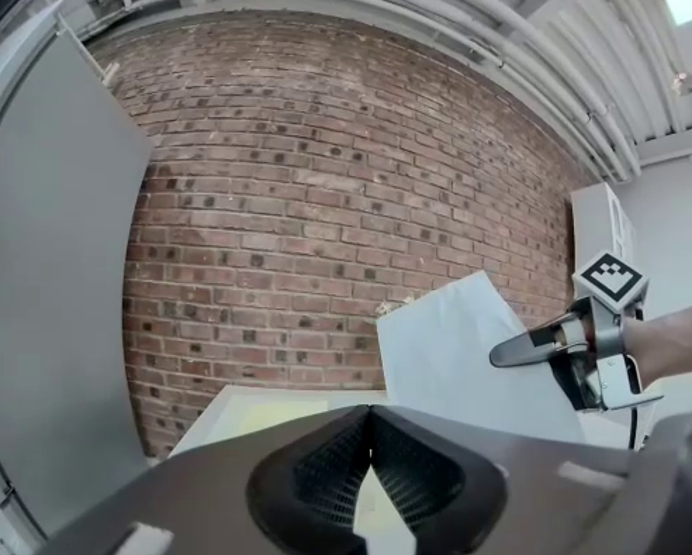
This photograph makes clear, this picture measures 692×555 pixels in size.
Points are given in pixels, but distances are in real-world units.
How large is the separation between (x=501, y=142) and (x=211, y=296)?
1.523 meters

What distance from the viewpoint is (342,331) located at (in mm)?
692

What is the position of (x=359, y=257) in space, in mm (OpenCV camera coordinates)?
(44, -69, 717)

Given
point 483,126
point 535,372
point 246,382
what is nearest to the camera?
point 535,372

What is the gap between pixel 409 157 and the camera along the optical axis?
30.75 inches

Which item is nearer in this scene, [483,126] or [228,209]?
[228,209]

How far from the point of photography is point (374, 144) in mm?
758

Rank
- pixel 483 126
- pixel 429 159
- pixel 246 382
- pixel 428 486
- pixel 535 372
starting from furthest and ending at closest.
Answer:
pixel 483 126, pixel 429 159, pixel 246 382, pixel 535 372, pixel 428 486

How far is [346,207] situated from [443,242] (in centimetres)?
39.7

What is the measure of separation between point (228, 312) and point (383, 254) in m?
0.543

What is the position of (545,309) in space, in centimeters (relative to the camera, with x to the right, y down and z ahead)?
(113.4, 15.1, 90.1)

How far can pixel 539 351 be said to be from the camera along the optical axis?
0.506ft

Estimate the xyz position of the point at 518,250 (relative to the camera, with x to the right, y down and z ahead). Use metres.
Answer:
(0.856, -0.163, 0.870)

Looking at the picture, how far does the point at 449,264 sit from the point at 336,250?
0.445 m

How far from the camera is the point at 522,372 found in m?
0.168

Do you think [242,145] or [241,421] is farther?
[242,145]

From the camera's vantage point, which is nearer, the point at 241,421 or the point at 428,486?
the point at 428,486

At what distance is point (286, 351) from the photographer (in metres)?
0.656

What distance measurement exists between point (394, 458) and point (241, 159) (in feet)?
2.817

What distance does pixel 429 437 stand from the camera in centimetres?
6.2

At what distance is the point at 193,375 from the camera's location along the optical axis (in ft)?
1.949

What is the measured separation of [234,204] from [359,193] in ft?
1.369

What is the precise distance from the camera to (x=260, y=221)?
0.669 meters
